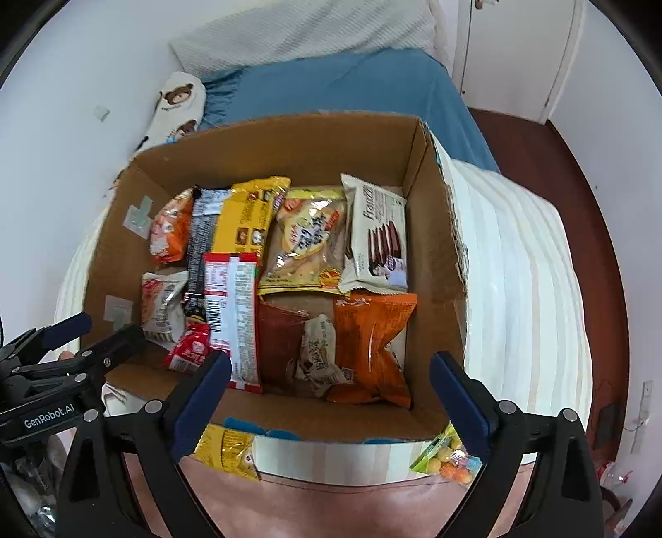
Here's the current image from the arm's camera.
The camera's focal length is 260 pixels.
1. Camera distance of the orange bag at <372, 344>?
20.1cm.
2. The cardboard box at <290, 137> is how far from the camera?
20.4cm.
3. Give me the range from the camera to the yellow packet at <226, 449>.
20.0cm.
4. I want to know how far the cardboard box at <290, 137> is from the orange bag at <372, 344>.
19.4cm.
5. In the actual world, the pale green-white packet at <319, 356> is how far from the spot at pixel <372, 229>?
11.7cm.
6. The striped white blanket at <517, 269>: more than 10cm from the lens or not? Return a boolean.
True
